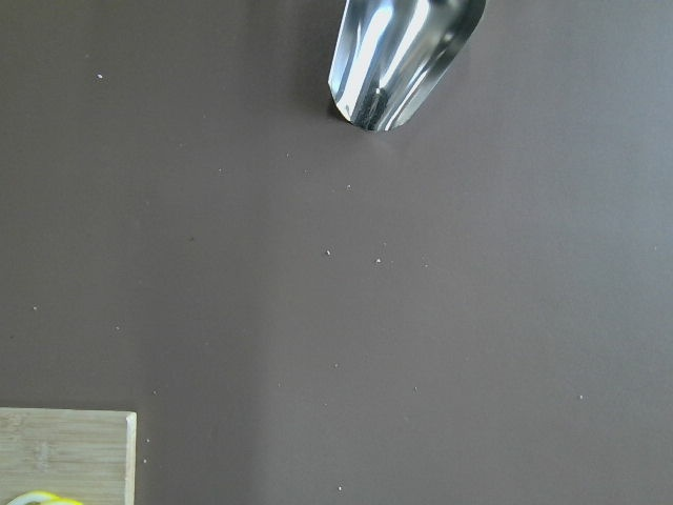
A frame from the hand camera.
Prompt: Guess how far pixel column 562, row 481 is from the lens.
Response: 37.9 cm

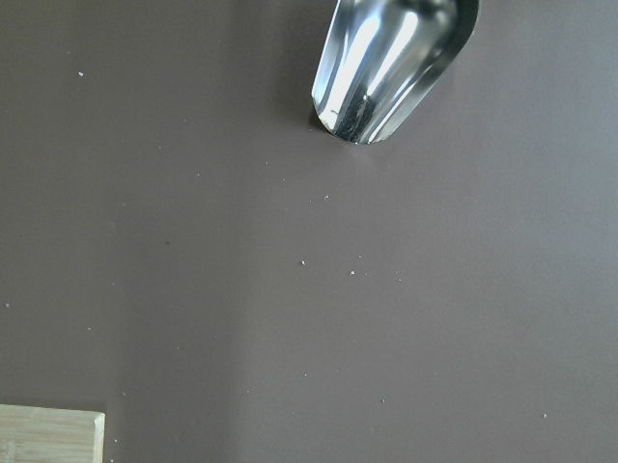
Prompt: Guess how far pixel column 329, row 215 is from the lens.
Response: 35.1 cm

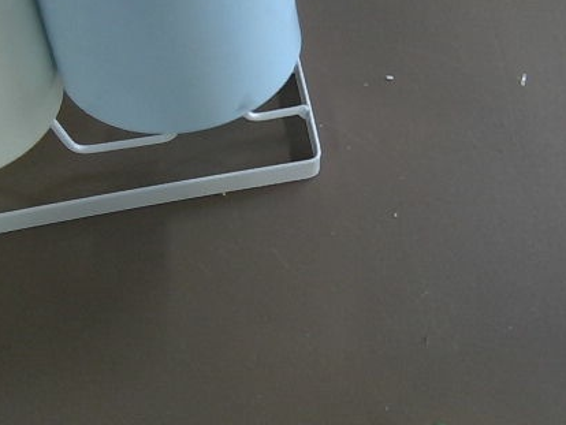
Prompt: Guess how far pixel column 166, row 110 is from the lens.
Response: 17.9 cm

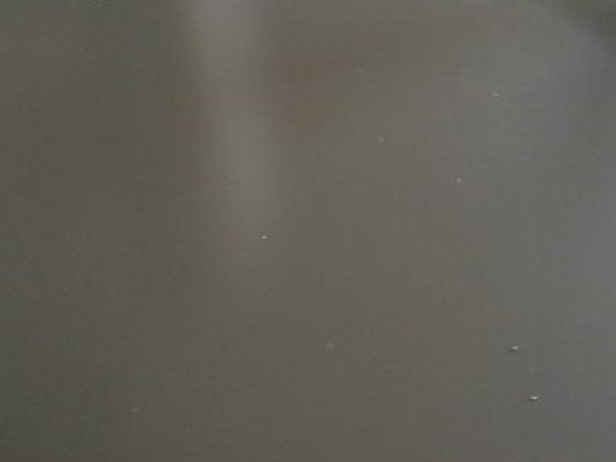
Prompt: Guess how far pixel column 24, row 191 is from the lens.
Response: 43.0 cm

